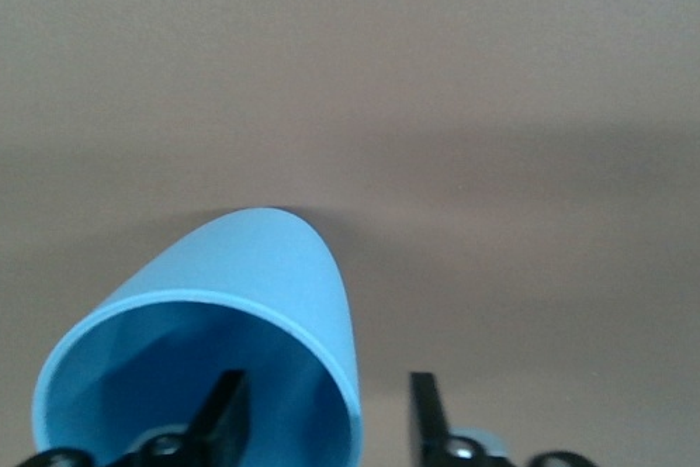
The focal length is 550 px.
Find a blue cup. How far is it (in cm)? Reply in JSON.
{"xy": [246, 294], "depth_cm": 12.0}
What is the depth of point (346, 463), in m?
0.131
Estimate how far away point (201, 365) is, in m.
0.198
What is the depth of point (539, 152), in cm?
21.8
